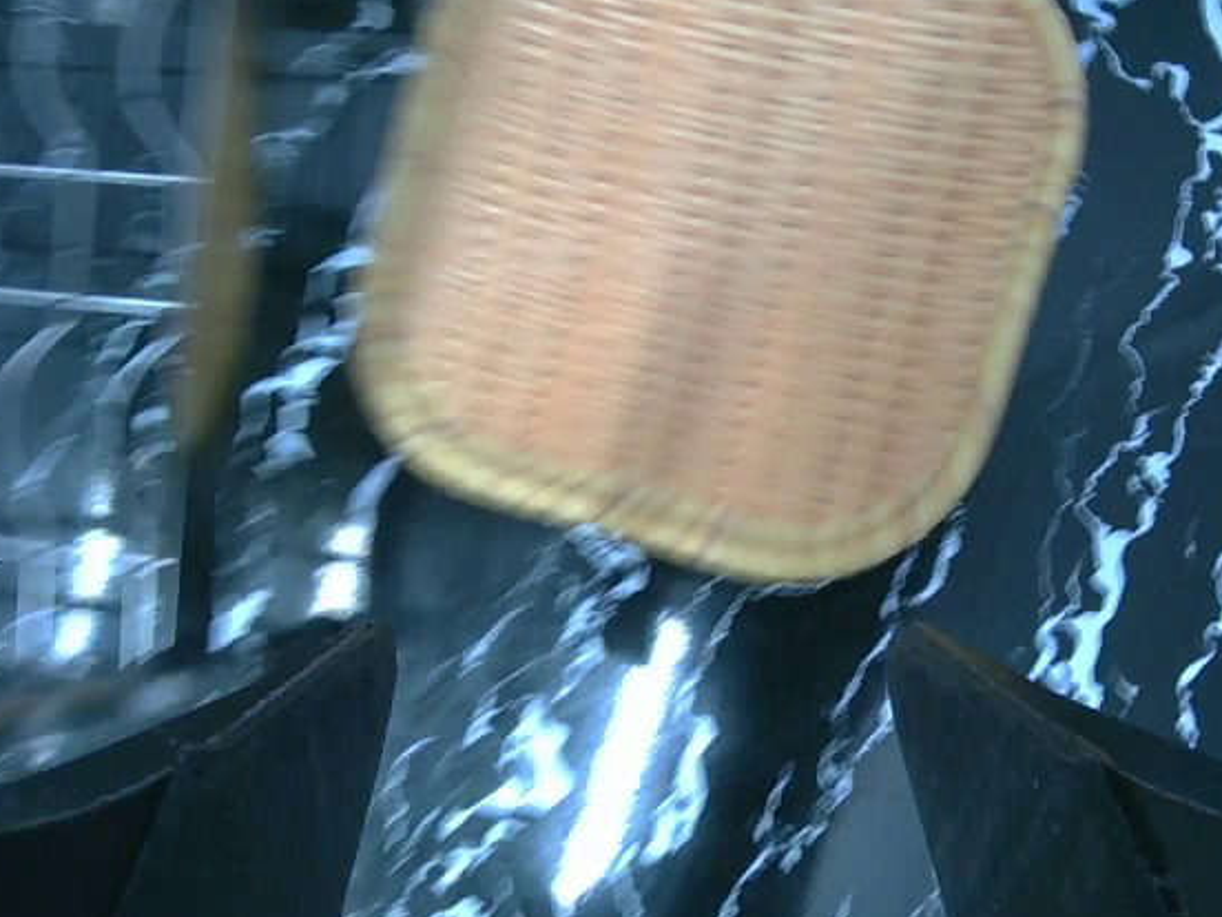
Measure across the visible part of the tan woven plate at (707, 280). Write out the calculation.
True size ~ 20.1 cm
Edge pixels: (392, 196), (1033, 309)
Size in pixels = sqrt((1033 - 392)**2 + (309 - 196)**2) = 651 px
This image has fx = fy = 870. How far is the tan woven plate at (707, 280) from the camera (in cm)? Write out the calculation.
Distance from the camera = focal length * true size / size in pixels = 870 * 20.1 / 651 = 26.9 cm
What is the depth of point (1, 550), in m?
0.335
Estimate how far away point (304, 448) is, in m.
0.320
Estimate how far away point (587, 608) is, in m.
0.307
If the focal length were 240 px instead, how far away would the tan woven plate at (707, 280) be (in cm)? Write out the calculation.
Distance from the camera = focal length * true size / size in pixels = 240 * 20.1 / 651 = 7.4 cm
